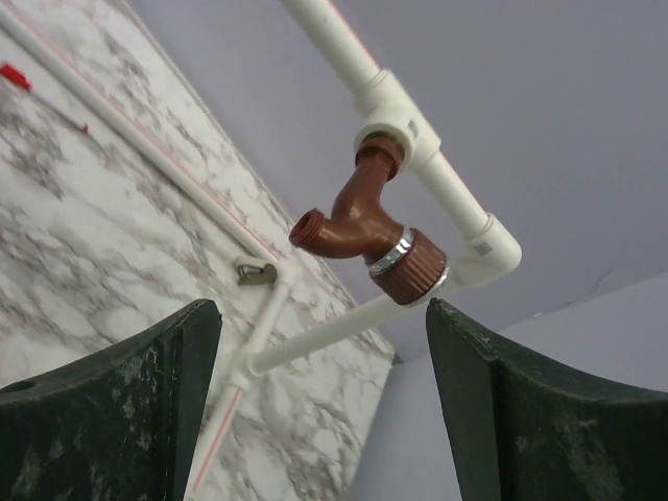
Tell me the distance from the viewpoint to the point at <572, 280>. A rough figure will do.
approx. 662 mm

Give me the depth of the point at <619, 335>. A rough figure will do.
approx. 572 mm

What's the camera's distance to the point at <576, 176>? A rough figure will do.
approx. 584 mm

